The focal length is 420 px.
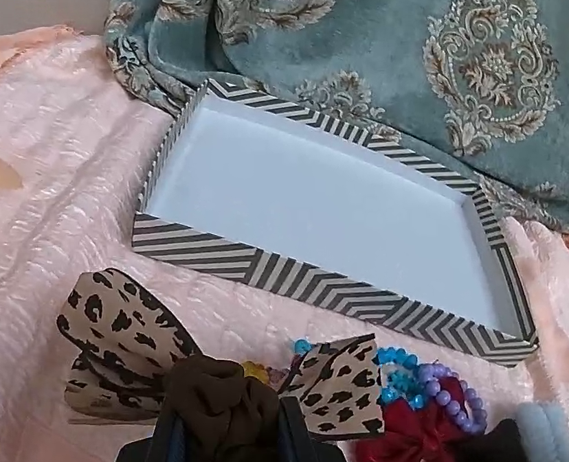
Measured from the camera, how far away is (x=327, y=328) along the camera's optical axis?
28.0 centimetres

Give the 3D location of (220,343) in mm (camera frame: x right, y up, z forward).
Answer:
(-37, -65, 239)

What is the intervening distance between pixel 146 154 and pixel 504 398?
35.6 cm

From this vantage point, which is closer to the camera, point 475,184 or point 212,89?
point 212,89

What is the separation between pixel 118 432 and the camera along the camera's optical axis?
17.8 centimetres

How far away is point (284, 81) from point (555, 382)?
0.43 m

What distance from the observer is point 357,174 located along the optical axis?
1.441ft

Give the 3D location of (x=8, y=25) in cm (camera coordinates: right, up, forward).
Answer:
(-38.5, 33.2, 48.0)

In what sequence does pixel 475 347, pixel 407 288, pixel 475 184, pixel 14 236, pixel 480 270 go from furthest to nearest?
pixel 475 184
pixel 480 270
pixel 407 288
pixel 475 347
pixel 14 236

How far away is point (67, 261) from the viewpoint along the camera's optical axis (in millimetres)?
222

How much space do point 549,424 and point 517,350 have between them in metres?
0.07

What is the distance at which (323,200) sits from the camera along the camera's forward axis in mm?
385

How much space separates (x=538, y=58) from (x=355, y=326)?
486 mm

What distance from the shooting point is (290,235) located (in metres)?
0.33

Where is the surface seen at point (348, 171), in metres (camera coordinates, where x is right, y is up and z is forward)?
(0.067, 0.063, 0.438)

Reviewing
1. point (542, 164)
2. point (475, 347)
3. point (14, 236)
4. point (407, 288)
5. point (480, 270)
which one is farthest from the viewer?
point (542, 164)

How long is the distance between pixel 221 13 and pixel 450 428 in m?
0.46

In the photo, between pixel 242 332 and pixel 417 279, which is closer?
pixel 242 332

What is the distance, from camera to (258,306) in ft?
0.89

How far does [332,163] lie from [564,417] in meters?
0.32

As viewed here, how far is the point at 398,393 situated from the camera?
0.26m

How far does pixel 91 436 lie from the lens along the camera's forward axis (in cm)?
17.1

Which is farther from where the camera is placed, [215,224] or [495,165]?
[495,165]
